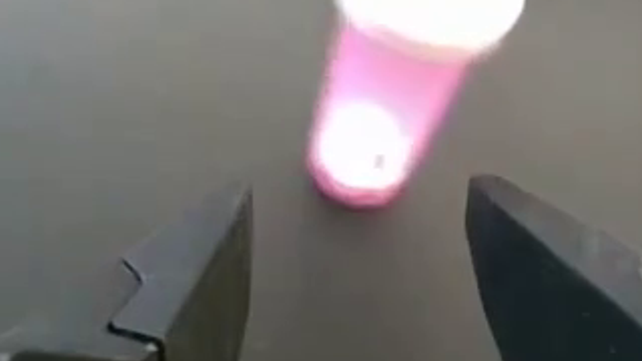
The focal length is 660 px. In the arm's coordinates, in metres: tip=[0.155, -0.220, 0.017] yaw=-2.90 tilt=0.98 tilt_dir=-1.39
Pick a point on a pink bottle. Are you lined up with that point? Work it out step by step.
Pink bottle: at (400, 57)
Going straight down, the gripper lands at: (350, 276)
Gap right in the image ≈ -0.001 m
Gap up in the image ≈ 0.015 m
Image right, in the arm's axes = (cos(yaw), sin(yaw)) = (cos(-2.90), sin(-2.90)) = (-0.971, -0.239)
Image up, in the arm's axes = (-sin(yaw), cos(yaw)) = (0.239, -0.971)
Move = gap right × image right + gap up × image up = -0.001 × (-0.971, -0.239) + 0.015 × (0.239, -0.971) = (0.005, -0.014) m
Goal = tip + move = (0.155, -0.220) + (0.005, -0.014) = (0.160, -0.234) m
Distance to move = √(0.005² + (-0.014)²) = 0.015 m
Lined up (within 0.02 m)? 0.015 < 0.02, so yes
